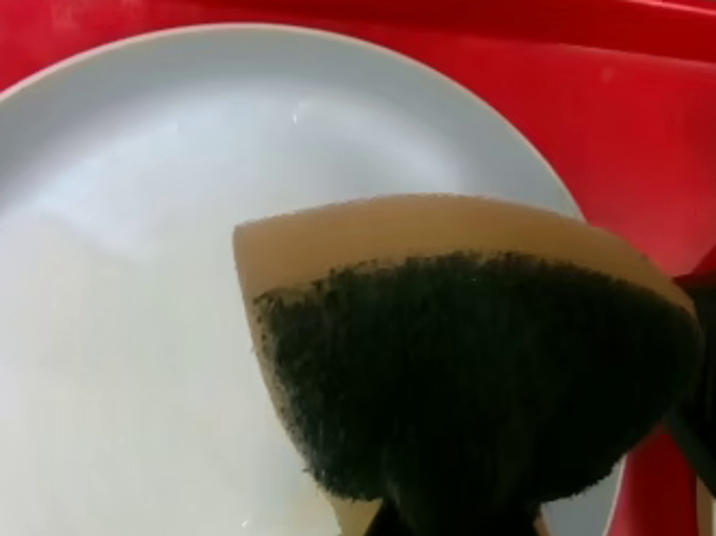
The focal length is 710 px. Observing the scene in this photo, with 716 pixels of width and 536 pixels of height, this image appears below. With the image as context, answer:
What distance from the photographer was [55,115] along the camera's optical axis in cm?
16.8

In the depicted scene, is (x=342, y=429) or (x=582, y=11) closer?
(x=342, y=429)

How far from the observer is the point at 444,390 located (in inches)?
2.88

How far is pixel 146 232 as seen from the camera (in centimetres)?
17.6

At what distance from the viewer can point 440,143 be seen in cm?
18.8

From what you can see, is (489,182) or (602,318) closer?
(602,318)

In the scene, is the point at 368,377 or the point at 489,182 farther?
the point at 489,182

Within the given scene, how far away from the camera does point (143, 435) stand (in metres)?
0.18

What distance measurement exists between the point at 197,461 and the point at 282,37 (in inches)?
4.15

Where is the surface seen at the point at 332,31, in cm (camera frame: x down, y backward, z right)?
(-6.2, -18.8, -0.6)

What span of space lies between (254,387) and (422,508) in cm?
11.3

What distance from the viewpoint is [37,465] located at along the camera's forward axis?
17.1 centimetres

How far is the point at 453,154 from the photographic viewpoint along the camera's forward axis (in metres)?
0.19

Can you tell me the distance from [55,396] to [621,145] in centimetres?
17.2

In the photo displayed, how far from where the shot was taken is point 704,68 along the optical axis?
0.729 feet

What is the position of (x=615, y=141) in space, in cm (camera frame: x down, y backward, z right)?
(-4.0, -21.2, 8.1)

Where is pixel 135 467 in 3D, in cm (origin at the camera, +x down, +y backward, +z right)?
(4.8, -17.6, -5.3)

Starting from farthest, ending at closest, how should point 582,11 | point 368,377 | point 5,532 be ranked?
point 582,11, point 5,532, point 368,377

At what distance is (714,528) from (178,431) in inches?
6.39

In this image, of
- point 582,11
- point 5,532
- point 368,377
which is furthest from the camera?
point 582,11

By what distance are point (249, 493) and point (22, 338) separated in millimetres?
65

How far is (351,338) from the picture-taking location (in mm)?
73
